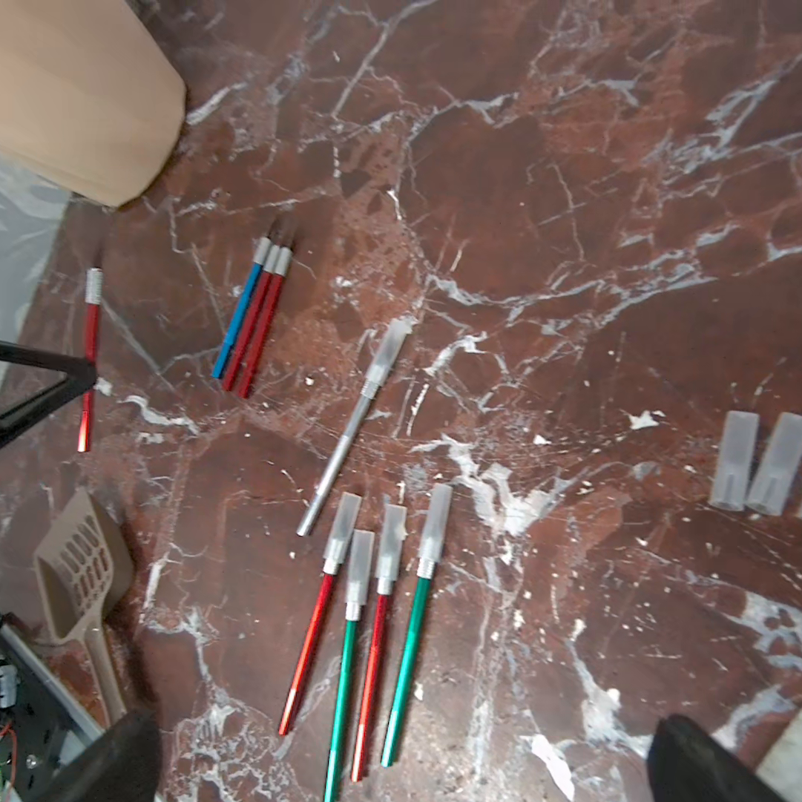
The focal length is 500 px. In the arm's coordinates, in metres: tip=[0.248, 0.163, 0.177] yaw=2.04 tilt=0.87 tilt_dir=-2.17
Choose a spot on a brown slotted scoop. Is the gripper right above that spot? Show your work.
Brown slotted scoop: pixel (83, 558)
Where the gripper would land: (580, 654)
Gap right in the picture ≈ -0.409 m
Gap up in the picture ≈ 0.051 m
Picture right, in the arm's axes = (cos(yaw), sin(yaw)) = (cos(2.04), sin(2.04)) = (-0.452, 0.892)
Picture up, in the arm's axes = (-sin(yaw), cos(yaw)) = (-0.892, -0.452)
Move = gap right × picture right + gap up × picture up = -0.409 × (-0.452, 0.892) + 0.051 × (-0.892, -0.452) = (0.139, -0.388) m
Goal = tip + move = (0.248, 0.163) + (0.139, -0.388) = (0.387, -0.225) m
Length of the move = √(0.139² + (-0.388)²) = 0.412 m
Lined up (within 0.02 m)? 0.412 ≥ 0.02, so no
